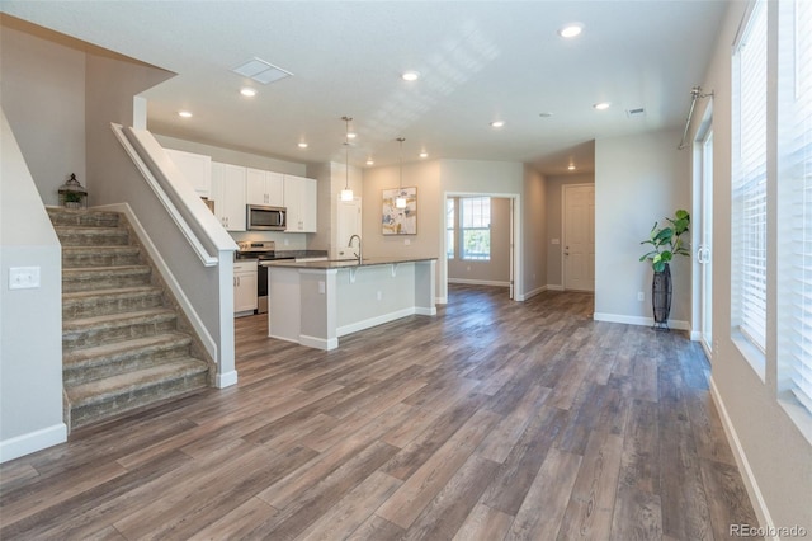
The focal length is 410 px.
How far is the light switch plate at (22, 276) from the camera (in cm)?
228.9
